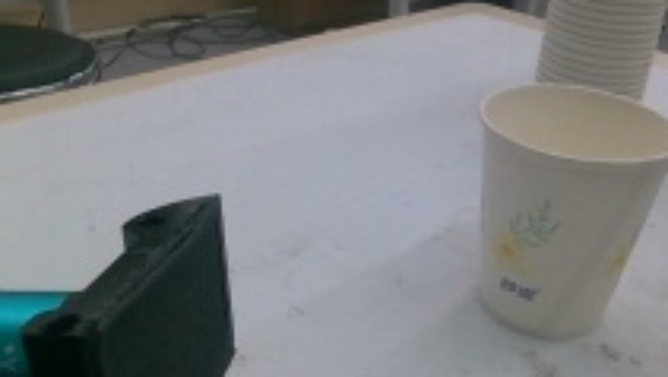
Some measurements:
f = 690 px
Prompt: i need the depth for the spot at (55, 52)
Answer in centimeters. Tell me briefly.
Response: The spot at (55, 52) is at a depth of 118.3 cm.

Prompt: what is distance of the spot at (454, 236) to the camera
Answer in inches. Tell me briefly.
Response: The camera sees the spot at (454, 236) at a depth of 12.7 in.

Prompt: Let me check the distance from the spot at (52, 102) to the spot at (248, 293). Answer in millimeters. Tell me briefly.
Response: Going straight from the spot at (52, 102) to the spot at (248, 293) covers 235 mm.

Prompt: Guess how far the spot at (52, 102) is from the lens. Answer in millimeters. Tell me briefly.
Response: From where the picture was taken, the spot at (52, 102) is about 448 mm away.

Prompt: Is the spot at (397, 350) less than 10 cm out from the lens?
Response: no

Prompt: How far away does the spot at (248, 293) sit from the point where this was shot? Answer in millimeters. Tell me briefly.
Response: The depth of the spot at (248, 293) is 282 mm.

